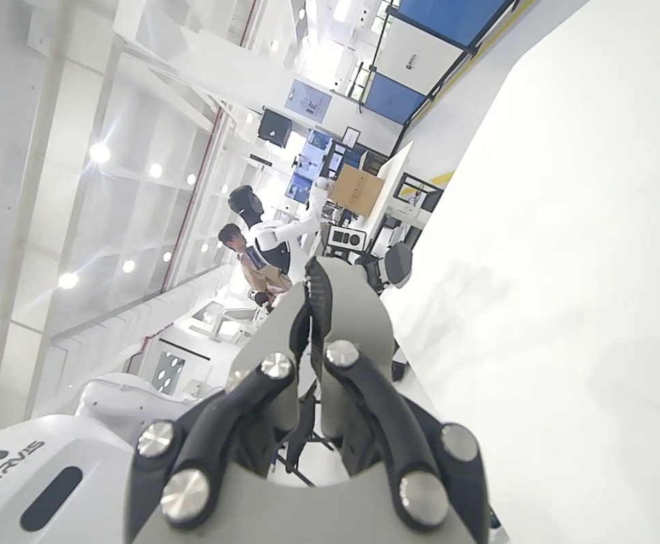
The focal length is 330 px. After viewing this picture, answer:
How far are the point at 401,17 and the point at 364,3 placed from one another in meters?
3.213

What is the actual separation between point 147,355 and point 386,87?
5.585m

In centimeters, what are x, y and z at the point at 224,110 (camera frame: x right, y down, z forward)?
(-166.7, -257.3, 498.8)

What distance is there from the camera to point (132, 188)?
3985mm

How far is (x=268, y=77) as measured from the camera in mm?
3674

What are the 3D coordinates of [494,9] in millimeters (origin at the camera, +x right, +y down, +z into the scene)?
(1313, -2091, 2636)

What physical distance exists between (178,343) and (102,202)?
2717 mm

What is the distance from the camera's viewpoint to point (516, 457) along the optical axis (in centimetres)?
25.2

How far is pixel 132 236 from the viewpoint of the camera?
4.308m

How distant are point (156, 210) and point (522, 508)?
5279 millimetres

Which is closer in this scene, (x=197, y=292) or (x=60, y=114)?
(x=60, y=114)

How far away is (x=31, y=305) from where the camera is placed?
3.054m

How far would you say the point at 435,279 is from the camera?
559 mm

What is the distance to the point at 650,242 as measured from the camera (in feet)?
0.778

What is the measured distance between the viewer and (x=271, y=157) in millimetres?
5531

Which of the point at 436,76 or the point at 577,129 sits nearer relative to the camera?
the point at 577,129

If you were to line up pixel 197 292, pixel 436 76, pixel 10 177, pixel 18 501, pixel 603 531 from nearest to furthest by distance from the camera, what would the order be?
1. pixel 603 531
2. pixel 18 501
3. pixel 10 177
4. pixel 436 76
5. pixel 197 292

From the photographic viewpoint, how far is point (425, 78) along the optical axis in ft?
11.843

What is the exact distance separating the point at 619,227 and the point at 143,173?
4.912 m

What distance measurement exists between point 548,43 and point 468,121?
2.238m

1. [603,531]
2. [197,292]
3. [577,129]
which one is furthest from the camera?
[197,292]

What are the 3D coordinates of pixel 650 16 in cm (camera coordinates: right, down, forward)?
(31.7, -25.2, 33.0)

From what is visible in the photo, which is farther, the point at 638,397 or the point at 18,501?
the point at 18,501
